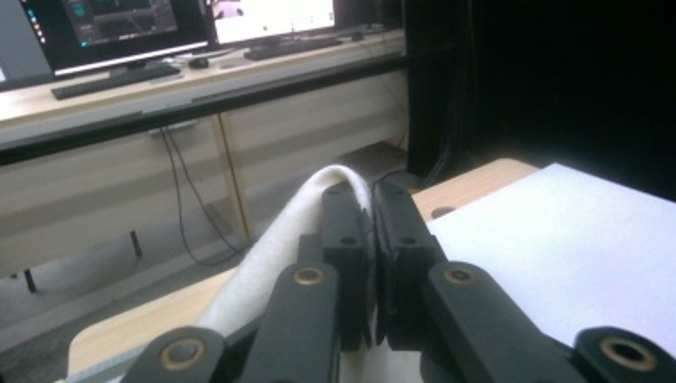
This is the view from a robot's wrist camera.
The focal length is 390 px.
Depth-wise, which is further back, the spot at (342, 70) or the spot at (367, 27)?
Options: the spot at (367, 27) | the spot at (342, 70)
the spot at (367, 27)
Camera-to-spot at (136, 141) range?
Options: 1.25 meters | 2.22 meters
1.25 meters
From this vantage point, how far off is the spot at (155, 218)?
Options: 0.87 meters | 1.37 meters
1.37 meters
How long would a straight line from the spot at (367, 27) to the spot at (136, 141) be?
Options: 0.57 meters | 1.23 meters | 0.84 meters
1.23 meters
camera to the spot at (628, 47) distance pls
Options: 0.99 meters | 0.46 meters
0.99 meters
